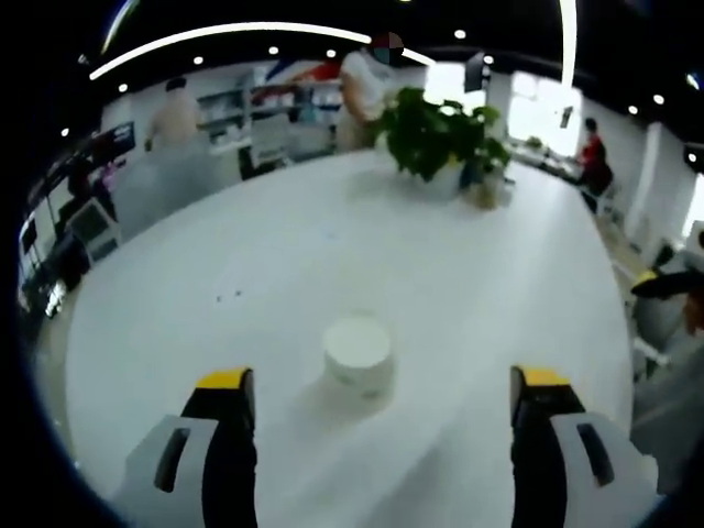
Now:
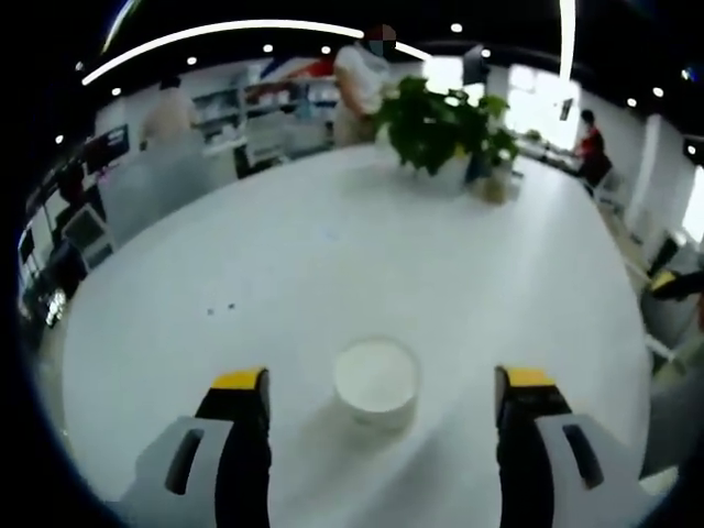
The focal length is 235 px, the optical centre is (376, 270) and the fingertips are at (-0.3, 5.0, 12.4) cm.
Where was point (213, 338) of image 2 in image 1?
[214, 328]
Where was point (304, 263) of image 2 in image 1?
[303, 260]
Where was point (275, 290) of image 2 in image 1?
[274, 285]
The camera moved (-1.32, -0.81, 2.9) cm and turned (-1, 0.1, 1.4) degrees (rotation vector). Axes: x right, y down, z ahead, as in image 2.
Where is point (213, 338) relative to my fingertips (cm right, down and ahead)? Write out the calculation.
In image 1: (214, 328)
Lens distortion: too large to triangulate
Depth ≈ 22.3 cm
Right of the camera ≈ -19.5 cm
Down from the camera ≈ 8.1 cm
From the fingertips = (right, down, depth) − fingertips = (-19.5, 8.1, 22.3) − (-0.3, 5.0, 12.4) = (-19.2, 3.1, 9.9) cm
Would closing now pinch that exact spot? no
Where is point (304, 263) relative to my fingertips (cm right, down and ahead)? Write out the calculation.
In image 1: (303, 260)
Lens distortion: small
With the camera's turn undone = (303, 260) rotated by (1, -0.1, -1.4) degrees = (302, 258)
Parallax in y = 258 − 263 = -5 px, too small to triangulate
Depth ≈ 33.4 cm
Right of the camera ≈ -10.6 cm
Down from the camera ≈ -1.0 cm
From the fingertips = (right, down, depth) − fingertips = (-10.6, -1.0, 33.4) − (-0.3, 5.0, 12.4) = (-10.3, -6.0, 21.0) cm
Would closing now pinch that exact spot? no
